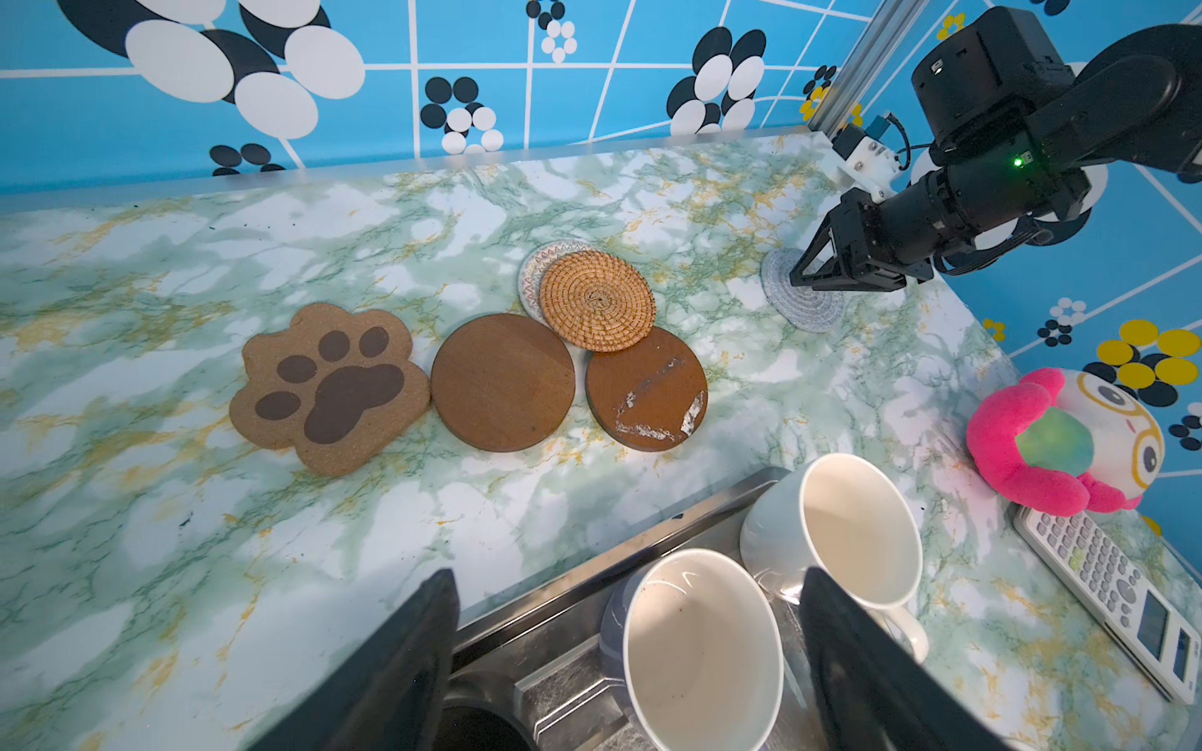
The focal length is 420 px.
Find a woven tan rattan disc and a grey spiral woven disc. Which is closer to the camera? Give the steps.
Woven tan rattan disc: pixel (595, 295), depth: about 38.8 cm
Grey spiral woven disc: pixel (811, 308), depth: about 46.5 cm
Compare the depths: 38.8 < 46.5
Answer: woven tan rattan disc
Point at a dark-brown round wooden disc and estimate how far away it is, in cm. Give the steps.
Location: (503, 373)
Endpoints: (434, 403), (572, 362)
Apparent size = sqrt((572 - 434)^2 + (403 - 362)^2) = 144 px
Actual size: about 10.8 cm
Depth = focal length * actual size / apparent size = 420 * 10.8 / 144 = 31.5 cm
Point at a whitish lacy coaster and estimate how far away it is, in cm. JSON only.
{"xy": [553, 251], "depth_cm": 40.8}
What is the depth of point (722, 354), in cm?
41.2
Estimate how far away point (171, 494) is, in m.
0.25
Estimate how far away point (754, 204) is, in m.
0.53
